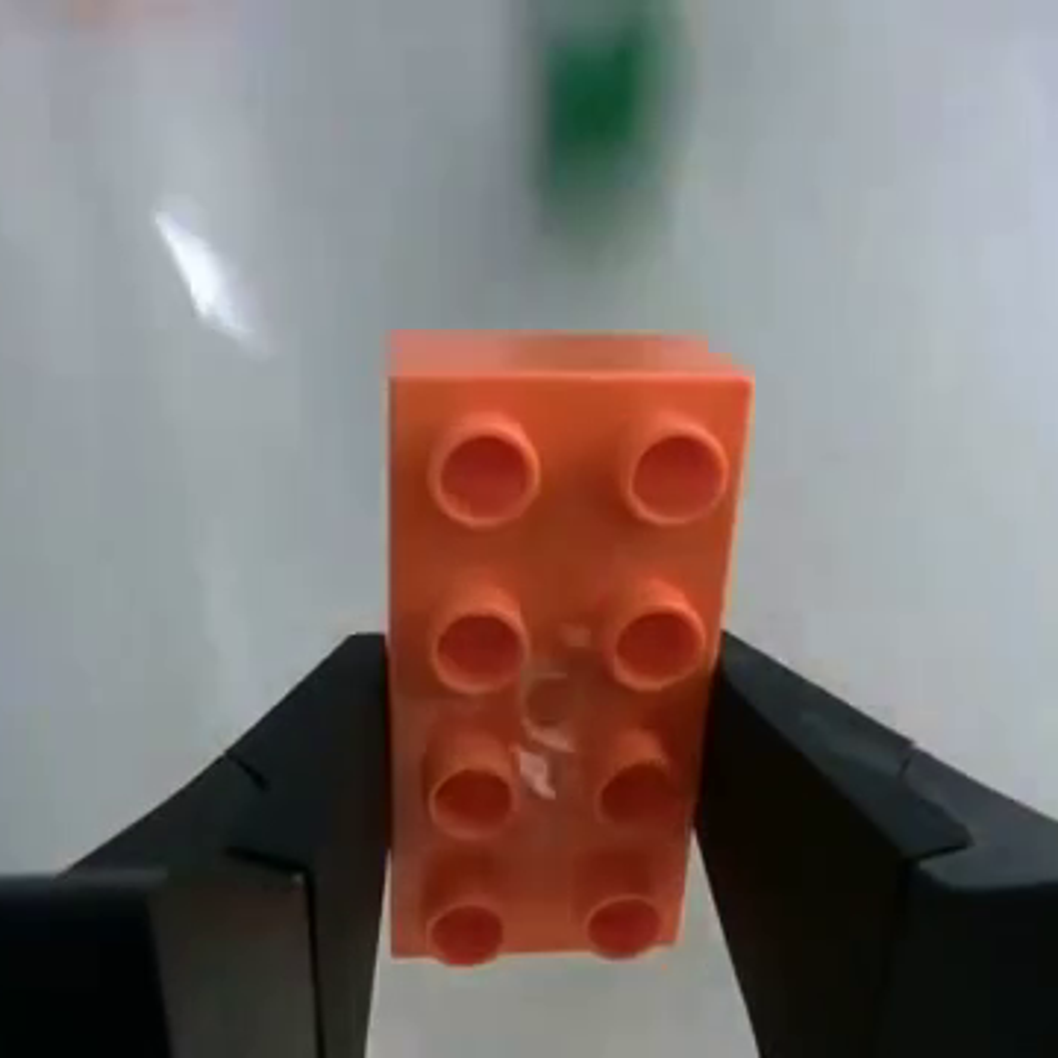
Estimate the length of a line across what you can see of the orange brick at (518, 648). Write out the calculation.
Real span ≈ 3.0 cm
Endpoints: (386, 647), (721, 651)
Span in pixels = √((721 − 386)² + (651 − 647)²) = 335 px
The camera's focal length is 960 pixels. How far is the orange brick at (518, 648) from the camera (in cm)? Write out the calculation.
Depth = focal length × real span / span in pixels = 960 × 3.0 / 335 = 8.6 cm
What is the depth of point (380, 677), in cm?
9.3
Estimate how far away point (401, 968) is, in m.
0.196
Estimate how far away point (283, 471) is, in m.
0.229
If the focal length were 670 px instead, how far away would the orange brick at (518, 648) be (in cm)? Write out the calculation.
Depth = focal length × real span / span in pixels = 670 × 3.0 / 335 = 6.0 cm
